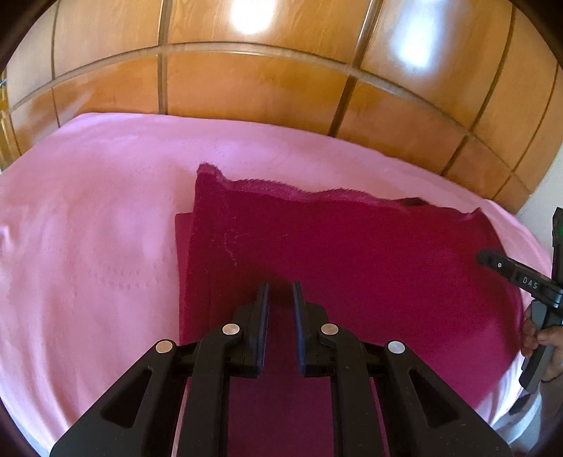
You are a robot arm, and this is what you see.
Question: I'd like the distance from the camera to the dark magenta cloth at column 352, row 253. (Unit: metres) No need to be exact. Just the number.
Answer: 0.16

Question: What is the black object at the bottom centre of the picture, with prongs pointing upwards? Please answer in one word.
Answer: Gripper

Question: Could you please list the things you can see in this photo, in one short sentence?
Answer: I can see a dark red cloth, a pink sheet, a shiny brown panelled headboard, black gripper fingers and part of a hand holding a black device.

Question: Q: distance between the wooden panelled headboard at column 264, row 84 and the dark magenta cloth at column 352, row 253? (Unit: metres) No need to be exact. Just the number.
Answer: 0.37

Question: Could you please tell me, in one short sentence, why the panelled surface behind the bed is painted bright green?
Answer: The panelled surface isn't green; it is a glossy orange-brown.

